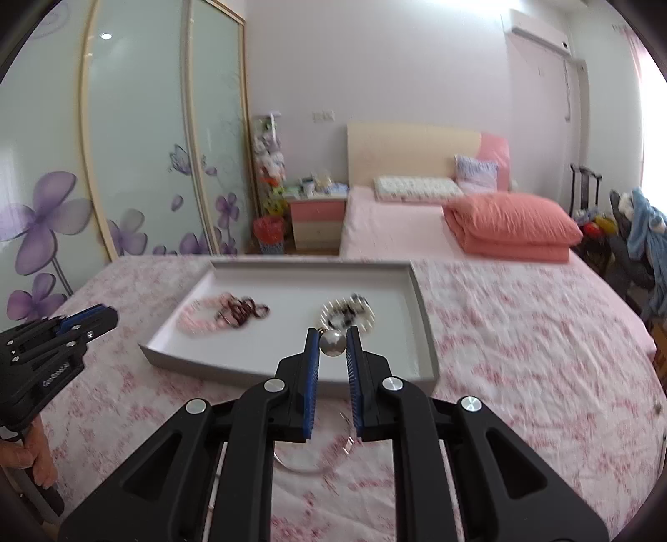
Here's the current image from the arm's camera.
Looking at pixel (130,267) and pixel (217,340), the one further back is pixel (130,267).
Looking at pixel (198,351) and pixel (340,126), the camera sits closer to pixel (198,351).
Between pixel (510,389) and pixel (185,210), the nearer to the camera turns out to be pixel (510,389).
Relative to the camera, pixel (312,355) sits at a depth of 10 cm.
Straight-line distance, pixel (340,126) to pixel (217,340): 214 cm.
